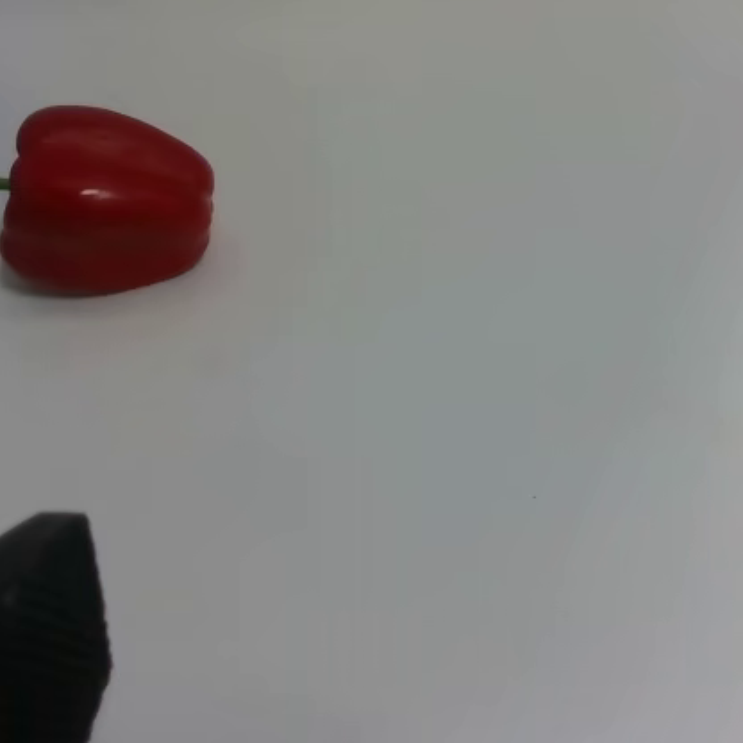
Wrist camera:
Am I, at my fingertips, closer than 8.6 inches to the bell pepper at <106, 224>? nope
